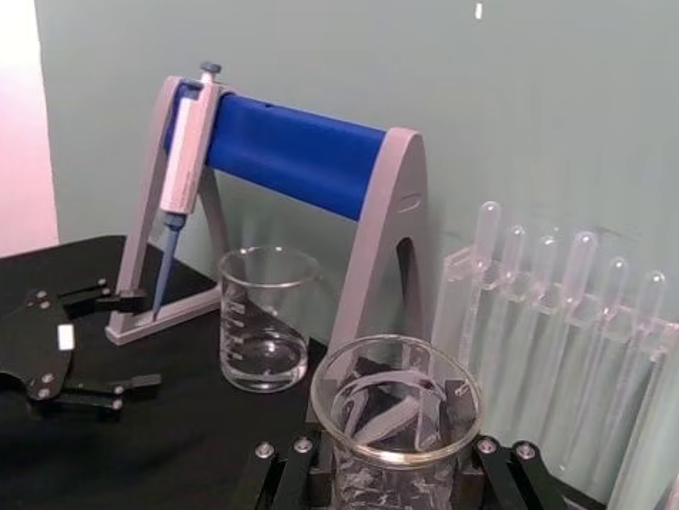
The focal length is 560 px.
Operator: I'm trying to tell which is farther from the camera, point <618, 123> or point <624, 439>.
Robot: point <624, 439>
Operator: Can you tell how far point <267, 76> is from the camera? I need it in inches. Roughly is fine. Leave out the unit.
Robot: 23
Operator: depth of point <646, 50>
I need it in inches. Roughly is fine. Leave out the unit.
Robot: 14
